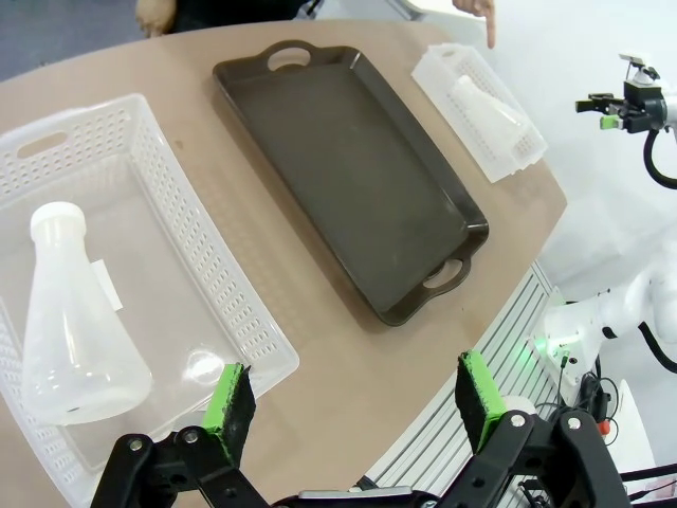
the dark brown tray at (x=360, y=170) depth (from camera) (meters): 0.505
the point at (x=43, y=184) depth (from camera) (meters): 0.289
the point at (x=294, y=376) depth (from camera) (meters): 0.363
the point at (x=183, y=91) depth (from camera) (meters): 0.412
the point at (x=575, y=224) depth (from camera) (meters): 1.432
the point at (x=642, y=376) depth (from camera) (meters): 1.343
